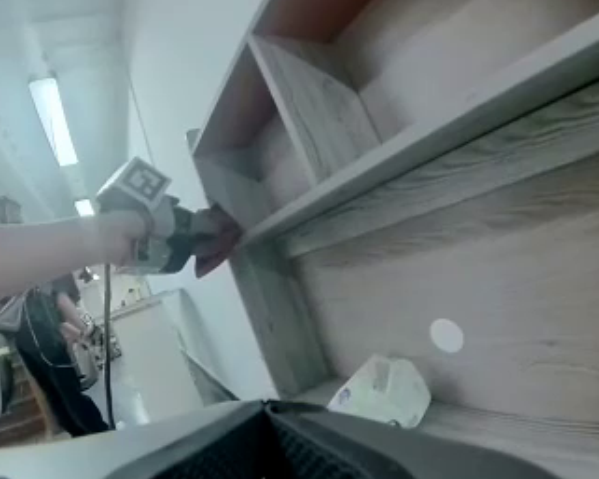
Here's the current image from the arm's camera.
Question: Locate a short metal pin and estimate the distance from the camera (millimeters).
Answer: Short metal pin not found.

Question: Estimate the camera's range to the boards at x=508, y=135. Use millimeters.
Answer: 231

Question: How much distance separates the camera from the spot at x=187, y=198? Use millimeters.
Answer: 1135

